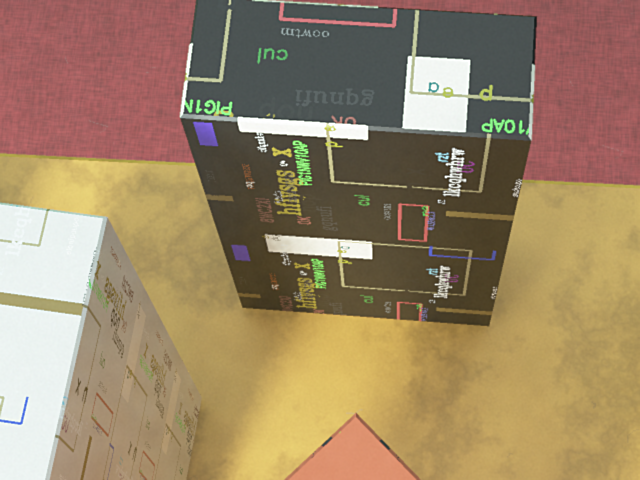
Measured point to point, point (181, 293) and the box at (361, 153) are 16.5 cm apart.
Relative to point (21, 356), point (437, 4) is further back by 120.9 cm.
Between point (420, 37) and point (181, 293), the lens is nearest to point (420, 37).
The camera is separated from point (145, 415) by 41.6 cm.
The 3D distance between point (420, 37) and point (21, 356) comes to 12.9 cm.
From where the picture was taken, the box at (361, 153) is about 37.8 cm away.
Out of point (156, 359) and point (537, 151), the one further from the camera is point (537, 151).
